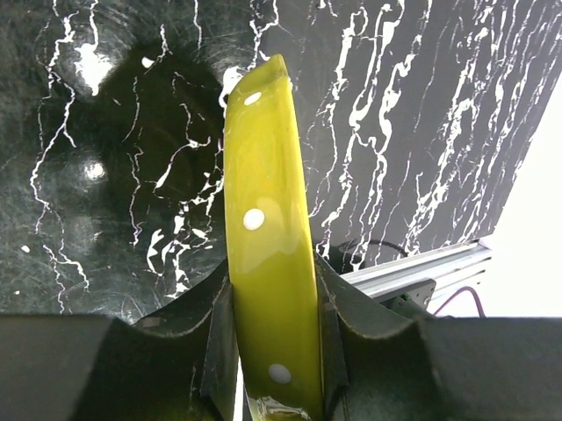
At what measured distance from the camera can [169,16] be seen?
7.79 inches

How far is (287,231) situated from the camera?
10.2 cm

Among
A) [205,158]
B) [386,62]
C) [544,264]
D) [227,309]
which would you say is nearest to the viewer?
[227,309]

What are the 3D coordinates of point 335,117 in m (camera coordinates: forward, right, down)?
(0.301, 0.046, -0.085)

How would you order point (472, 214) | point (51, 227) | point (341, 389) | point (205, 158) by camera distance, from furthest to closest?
point (472, 214) → point (205, 158) → point (51, 227) → point (341, 389)

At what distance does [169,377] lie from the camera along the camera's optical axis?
5.5 cm

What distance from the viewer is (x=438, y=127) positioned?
1.310 feet

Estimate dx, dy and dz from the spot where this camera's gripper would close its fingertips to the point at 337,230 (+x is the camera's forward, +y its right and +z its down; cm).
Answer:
(21.7, 6.1, -0.2)

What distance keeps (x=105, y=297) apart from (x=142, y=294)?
0.085 feet

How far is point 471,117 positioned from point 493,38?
0.090 m

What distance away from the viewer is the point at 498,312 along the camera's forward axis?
2.227ft

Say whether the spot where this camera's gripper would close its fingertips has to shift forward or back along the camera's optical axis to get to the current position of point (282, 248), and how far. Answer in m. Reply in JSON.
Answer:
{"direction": "back", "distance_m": 0.047}

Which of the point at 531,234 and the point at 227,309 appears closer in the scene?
the point at 227,309

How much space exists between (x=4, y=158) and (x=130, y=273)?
0.106m

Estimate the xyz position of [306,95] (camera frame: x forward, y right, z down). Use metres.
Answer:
(0.275, 0.019, -0.096)

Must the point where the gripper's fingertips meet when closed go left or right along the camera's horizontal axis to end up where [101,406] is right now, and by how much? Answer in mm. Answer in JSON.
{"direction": "left", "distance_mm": 17}

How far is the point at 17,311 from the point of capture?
0.213 meters

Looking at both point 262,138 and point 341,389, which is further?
point 262,138

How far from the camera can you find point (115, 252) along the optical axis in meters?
0.235

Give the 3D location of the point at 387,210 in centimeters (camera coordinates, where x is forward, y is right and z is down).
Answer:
(40.5, 12.5, -0.4)

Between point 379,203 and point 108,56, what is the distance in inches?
11.80

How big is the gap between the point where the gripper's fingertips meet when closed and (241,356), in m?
0.049

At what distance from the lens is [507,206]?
623 mm

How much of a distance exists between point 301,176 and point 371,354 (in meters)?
0.068

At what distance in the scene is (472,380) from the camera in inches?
1.21

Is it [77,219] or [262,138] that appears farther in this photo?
[77,219]

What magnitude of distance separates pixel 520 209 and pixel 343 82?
0.504 metres
